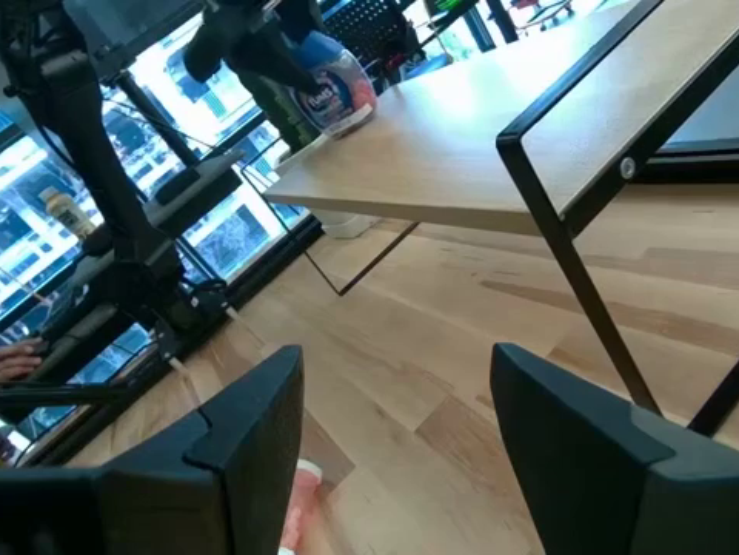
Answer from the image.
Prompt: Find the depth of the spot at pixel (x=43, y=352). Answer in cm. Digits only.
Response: 100.9

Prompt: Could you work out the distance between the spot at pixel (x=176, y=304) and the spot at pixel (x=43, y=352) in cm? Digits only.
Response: 50.4

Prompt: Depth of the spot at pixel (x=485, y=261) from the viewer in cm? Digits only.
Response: 46.7

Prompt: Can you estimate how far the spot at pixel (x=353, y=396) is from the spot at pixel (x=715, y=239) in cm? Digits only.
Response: 28.5

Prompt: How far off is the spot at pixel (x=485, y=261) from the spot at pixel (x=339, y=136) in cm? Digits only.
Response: 19.0

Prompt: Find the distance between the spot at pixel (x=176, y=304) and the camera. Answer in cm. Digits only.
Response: 71.6

